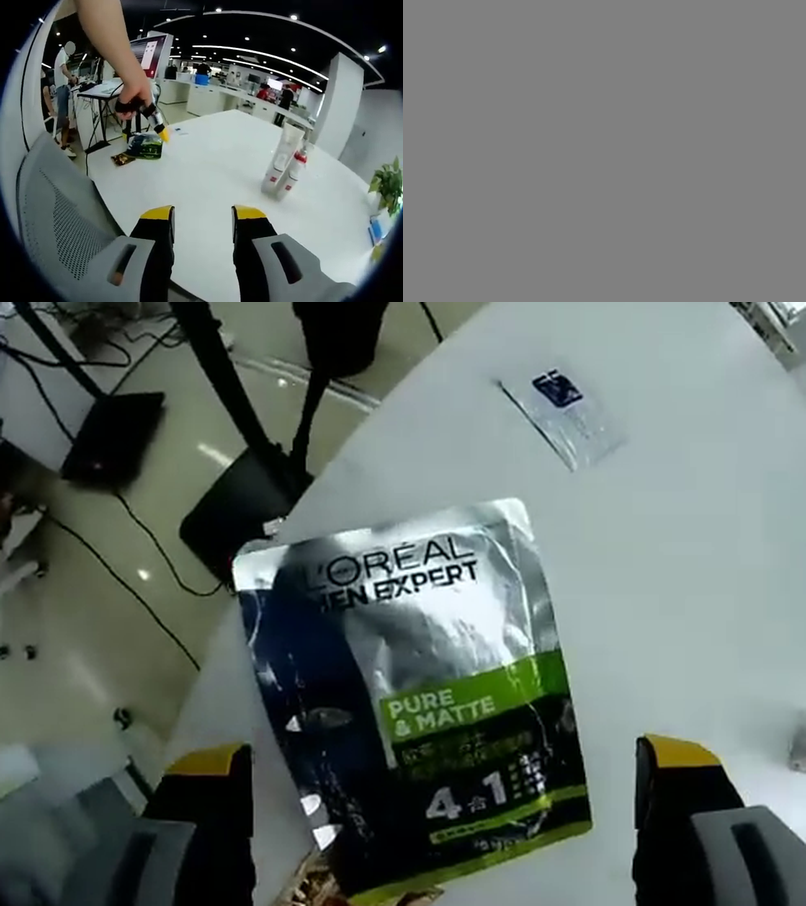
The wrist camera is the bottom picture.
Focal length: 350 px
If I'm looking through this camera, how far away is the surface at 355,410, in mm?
928 mm.
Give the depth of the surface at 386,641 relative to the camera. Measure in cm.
12.2 cm.
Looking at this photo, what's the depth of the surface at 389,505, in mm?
129 mm.
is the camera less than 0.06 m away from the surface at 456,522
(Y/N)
N.
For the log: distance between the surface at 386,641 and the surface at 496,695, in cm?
4.6 cm.
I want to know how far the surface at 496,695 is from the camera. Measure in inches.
4.9 in.
